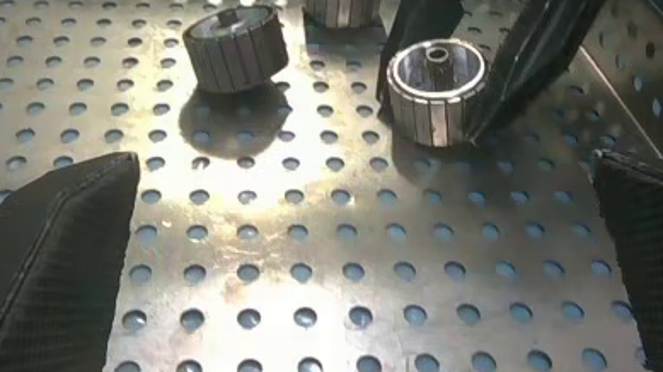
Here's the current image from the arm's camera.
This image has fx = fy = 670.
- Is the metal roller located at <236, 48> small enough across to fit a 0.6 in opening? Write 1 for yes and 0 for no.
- 0
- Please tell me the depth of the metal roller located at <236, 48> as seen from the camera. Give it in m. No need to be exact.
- roughly 0.24 m
